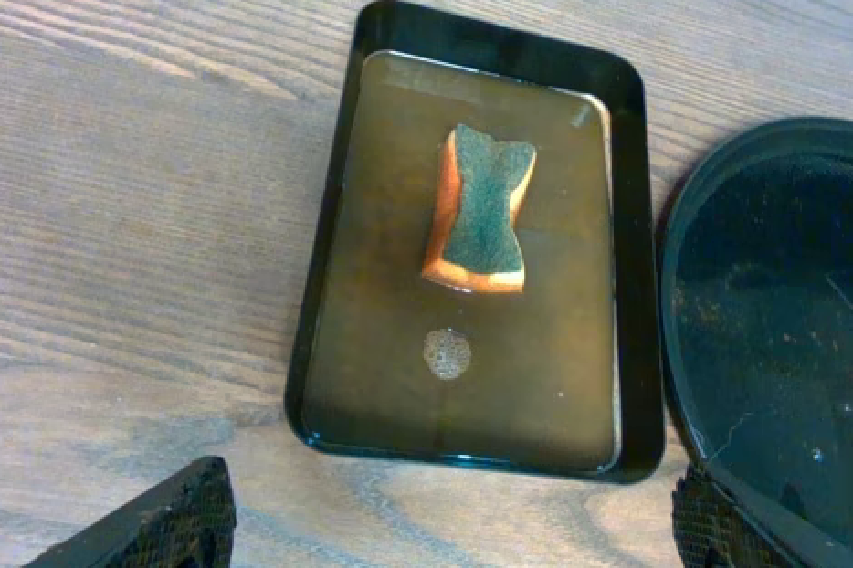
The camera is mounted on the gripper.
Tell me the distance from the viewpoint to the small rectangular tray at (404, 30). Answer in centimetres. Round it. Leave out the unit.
37
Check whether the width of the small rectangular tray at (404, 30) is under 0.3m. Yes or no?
Yes.
